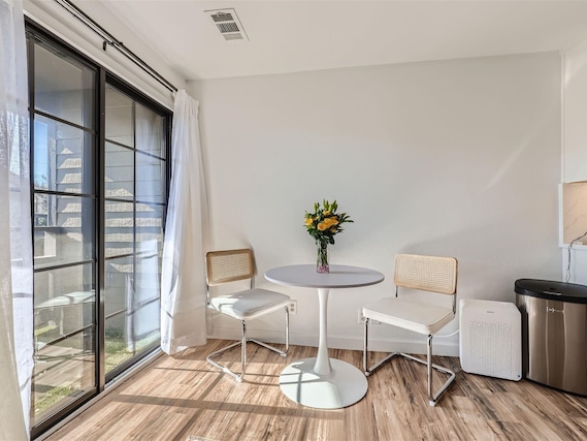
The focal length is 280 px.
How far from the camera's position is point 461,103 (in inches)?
88.4

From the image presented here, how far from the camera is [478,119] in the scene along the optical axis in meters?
2.22

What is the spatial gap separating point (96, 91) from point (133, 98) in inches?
15.0

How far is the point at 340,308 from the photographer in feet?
7.99

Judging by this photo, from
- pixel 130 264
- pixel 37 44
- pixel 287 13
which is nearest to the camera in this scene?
pixel 37 44

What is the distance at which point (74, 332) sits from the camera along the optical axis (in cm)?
170

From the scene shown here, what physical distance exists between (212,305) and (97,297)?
0.72 metres

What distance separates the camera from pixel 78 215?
67.2 inches

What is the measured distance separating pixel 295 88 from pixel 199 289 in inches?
78.7

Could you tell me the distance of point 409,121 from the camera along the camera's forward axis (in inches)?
91.4

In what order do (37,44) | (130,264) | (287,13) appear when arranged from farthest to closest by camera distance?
(130,264), (287,13), (37,44)

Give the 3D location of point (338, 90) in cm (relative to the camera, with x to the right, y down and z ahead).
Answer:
(41, -115, 243)

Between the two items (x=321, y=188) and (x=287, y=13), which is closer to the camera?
(x=287, y=13)

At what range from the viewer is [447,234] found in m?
2.27

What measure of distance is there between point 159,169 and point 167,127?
0.40 meters

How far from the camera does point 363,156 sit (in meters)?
2.39

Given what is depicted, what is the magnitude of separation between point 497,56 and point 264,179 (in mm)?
2183

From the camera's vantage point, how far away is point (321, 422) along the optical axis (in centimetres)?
155

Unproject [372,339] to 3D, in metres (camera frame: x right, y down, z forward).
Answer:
(0.69, 1.03, 2.38)

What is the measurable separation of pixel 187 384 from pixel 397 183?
86.9 inches

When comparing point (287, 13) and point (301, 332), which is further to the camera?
point (301, 332)

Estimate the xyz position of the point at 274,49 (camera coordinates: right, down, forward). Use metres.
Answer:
(-0.14, -1.33, 2.16)

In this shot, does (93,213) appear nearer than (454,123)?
Yes
